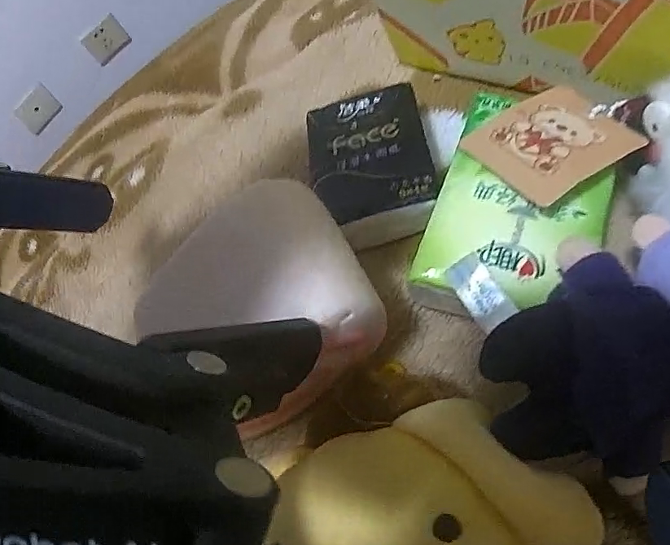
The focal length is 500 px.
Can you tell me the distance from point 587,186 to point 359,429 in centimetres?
10.4

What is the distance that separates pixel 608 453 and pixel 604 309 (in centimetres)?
3.5

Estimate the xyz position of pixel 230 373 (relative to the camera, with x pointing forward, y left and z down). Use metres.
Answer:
(0.084, 0.018, 0.017)

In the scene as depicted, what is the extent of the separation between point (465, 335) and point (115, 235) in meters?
0.195

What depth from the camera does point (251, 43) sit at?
32.0 centimetres

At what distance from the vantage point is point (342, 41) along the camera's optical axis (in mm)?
258

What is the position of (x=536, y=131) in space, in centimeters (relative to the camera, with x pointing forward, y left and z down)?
(14.1, -6.0, -4.5)

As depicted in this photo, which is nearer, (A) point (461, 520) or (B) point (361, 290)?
(A) point (461, 520)

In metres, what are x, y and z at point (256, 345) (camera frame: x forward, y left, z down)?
(0.100, 0.016, 0.014)

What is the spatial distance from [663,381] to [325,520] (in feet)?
0.286

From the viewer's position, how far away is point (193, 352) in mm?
85

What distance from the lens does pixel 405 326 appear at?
16.6 centimetres

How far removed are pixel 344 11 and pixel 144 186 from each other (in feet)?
0.531

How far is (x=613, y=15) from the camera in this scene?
130 millimetres

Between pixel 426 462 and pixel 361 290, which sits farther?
pixel 361 290

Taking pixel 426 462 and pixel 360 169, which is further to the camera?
pixel 360 169

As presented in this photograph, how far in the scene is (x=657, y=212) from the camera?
0.125m

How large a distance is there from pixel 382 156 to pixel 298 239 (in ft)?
0.194

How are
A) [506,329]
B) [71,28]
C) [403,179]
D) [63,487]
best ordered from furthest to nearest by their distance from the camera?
1. [71,28]
2. [403,179]
3. [506,329]
4. [63,487]

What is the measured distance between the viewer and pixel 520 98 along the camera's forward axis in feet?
0.640

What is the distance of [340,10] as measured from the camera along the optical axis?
0.973 ft

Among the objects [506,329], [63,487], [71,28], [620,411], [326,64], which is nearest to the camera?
[63,487]

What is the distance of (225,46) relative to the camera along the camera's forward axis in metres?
0.332
